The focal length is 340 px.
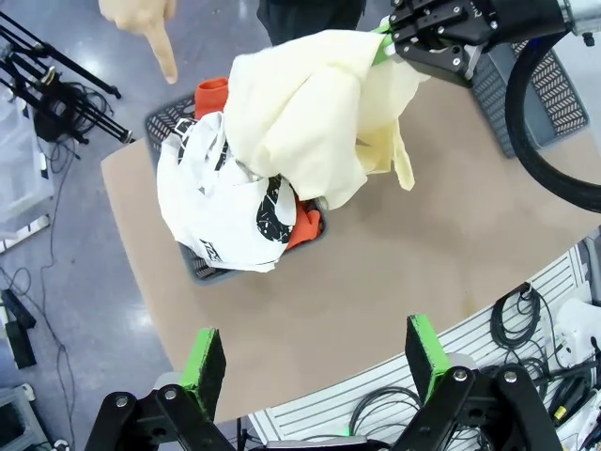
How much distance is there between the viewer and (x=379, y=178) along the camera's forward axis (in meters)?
0.636

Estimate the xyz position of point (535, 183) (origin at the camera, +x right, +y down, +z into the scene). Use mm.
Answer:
(545, -98, 643)

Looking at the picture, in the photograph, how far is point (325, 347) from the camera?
614mm

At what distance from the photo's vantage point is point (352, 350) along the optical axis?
614 mm

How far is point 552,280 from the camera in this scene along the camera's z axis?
77.1cm

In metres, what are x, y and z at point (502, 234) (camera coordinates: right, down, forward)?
(0.435, 0.017, 0.634)

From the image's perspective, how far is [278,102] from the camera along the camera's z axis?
25.9 cm

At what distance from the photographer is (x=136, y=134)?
4.987ft

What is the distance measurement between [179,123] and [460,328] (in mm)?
769

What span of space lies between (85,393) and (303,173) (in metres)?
1.865

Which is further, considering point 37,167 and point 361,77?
point 37,167

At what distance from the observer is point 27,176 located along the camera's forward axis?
57.63 inches

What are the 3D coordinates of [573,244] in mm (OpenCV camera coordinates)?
(673, 45, 637)

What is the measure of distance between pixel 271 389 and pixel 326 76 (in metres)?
0.568

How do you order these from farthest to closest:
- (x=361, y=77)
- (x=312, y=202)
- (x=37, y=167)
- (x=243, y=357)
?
(x=37, y=167) → (x=243, y=357) → (x=312, y=202) → (x=361, y=77)

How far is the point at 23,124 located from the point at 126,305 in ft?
3.962

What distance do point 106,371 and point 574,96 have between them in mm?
2107

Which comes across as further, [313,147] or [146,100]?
[146,100]

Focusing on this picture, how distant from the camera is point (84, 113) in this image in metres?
1.130

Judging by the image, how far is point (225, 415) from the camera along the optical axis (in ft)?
1.972

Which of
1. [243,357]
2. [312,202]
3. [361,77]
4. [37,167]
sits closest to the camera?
[361,77]

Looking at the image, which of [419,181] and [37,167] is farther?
[37,167]

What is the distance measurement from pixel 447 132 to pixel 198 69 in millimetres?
1357
